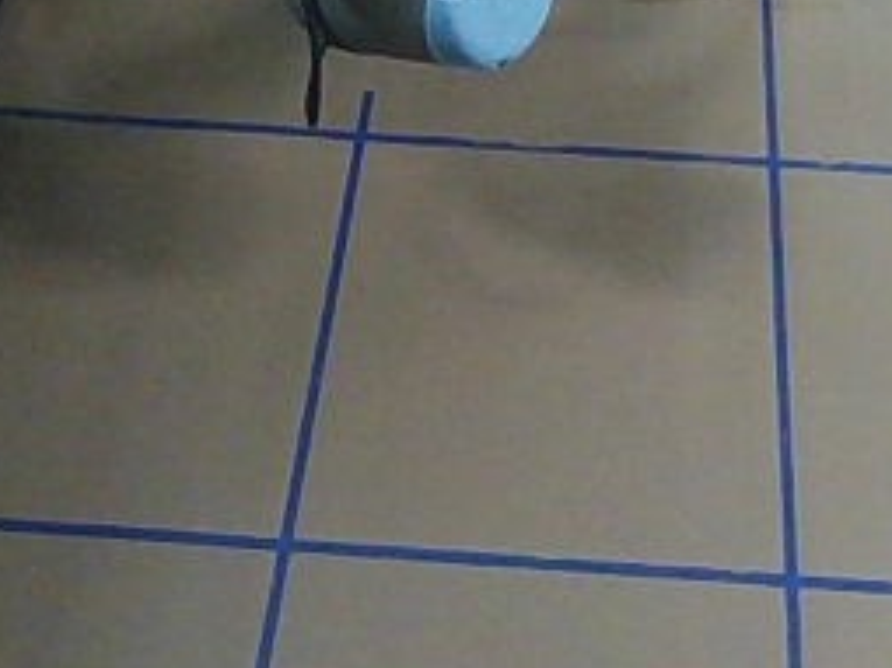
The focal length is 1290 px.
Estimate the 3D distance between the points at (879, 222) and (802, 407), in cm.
20.9
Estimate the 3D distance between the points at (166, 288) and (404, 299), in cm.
21.2
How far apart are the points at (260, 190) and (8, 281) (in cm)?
23.5
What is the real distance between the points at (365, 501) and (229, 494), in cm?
11.0
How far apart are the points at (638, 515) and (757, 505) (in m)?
0.096
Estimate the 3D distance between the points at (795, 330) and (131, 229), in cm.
60.9
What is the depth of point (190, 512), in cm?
103.2
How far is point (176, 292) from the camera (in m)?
1.150
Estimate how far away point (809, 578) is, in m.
1.005
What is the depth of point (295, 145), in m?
1.241
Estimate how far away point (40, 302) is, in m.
1.146
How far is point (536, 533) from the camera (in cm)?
102.4
